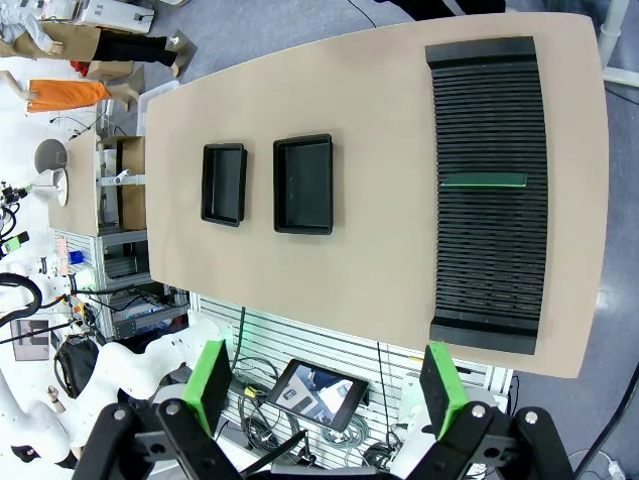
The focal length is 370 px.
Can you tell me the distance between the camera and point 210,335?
1113mm

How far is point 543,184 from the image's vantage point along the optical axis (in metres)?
0.46

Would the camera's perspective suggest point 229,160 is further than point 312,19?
No

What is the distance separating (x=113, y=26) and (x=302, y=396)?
3024mm

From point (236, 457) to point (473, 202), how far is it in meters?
1.21

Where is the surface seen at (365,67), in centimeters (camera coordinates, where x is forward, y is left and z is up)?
(61.9, -8.5, 32.4)

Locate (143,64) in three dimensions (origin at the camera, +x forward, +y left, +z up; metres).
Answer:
(2.609, 1.516, 1.531)

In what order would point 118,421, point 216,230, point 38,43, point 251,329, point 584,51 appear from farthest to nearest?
point 38,43 > point 251,329 > point 216,230 > point 584,51 > point 118,421

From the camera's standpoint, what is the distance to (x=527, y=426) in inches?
3.18

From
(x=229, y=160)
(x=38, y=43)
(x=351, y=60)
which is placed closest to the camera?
(x=351, y=60)

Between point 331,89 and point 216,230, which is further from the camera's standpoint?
point 216,230

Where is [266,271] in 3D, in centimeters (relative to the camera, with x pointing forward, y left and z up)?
(81.3, 12.0, -7.2)

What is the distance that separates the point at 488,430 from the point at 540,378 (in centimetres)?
157.3

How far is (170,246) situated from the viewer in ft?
3.37

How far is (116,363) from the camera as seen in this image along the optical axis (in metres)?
0.86

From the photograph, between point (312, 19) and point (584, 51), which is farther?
point (312, 19)

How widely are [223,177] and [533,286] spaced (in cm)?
71.5

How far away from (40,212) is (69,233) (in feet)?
2.74

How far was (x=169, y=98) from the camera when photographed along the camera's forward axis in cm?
96.4

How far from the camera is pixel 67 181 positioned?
189.8cm

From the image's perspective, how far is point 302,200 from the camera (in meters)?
0.73

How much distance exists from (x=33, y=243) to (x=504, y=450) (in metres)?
3.33

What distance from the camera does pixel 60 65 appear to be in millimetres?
2532
